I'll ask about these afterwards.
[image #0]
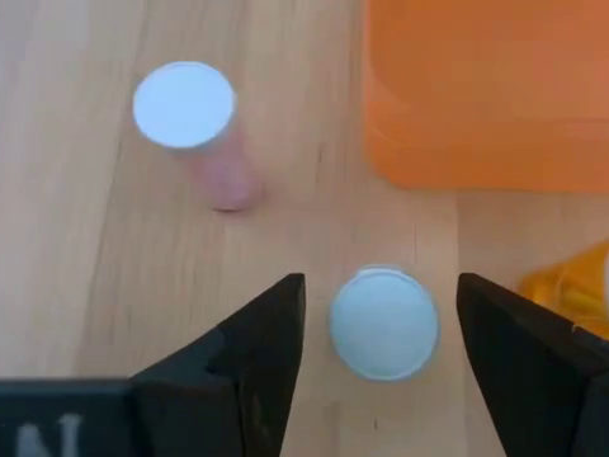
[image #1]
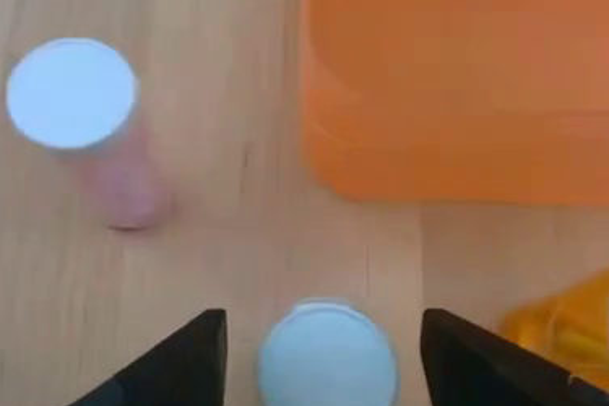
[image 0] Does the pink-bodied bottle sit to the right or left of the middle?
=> left
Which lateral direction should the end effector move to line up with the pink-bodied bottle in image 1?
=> left
